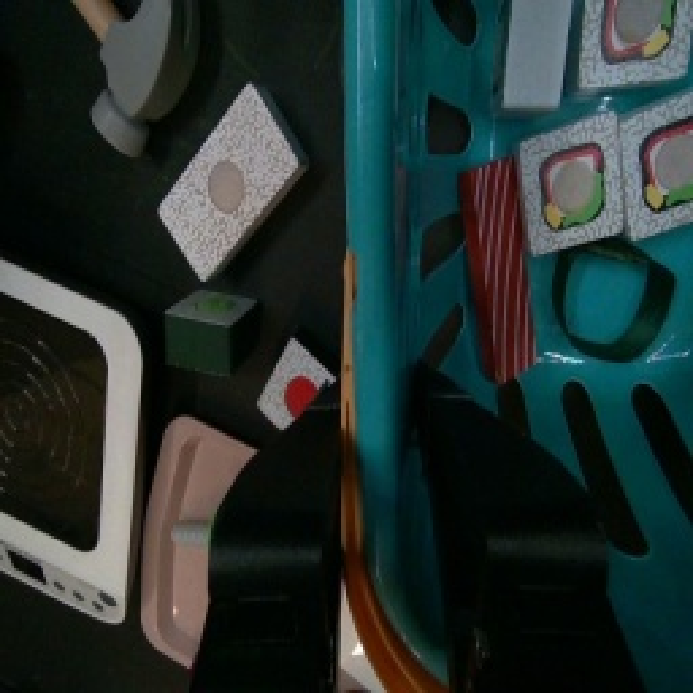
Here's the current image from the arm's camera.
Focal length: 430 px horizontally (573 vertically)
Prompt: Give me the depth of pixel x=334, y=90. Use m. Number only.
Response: 0.195

